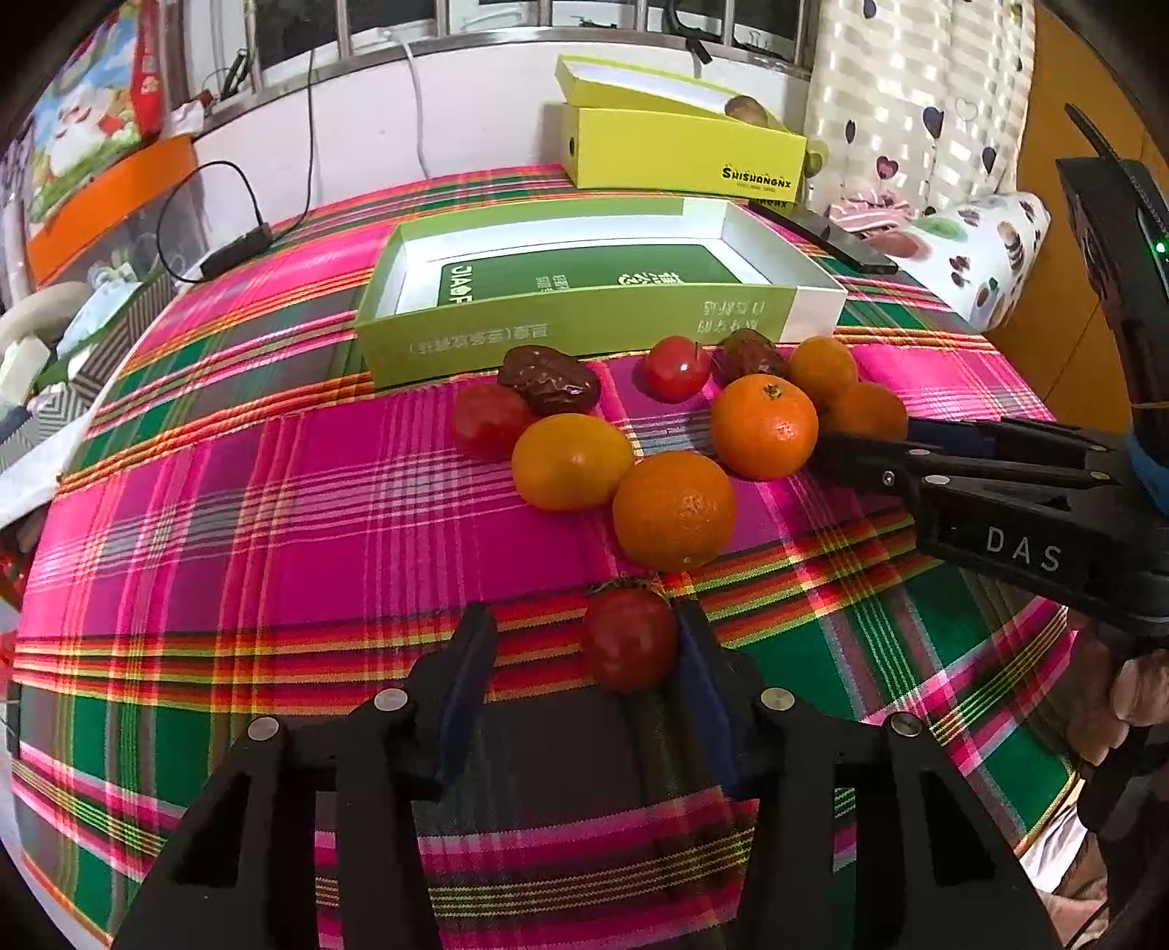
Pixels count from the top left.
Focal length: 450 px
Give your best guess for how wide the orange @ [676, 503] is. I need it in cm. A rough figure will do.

roughly 3 centimeters

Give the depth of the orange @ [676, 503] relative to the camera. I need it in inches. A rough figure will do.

roughly 5 inches

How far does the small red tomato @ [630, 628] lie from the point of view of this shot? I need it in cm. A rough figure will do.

roughly 10 centimeters

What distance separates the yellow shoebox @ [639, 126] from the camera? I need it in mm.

roughly 347 millimeters

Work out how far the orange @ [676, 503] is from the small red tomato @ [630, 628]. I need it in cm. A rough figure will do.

roughly 4 centimeters

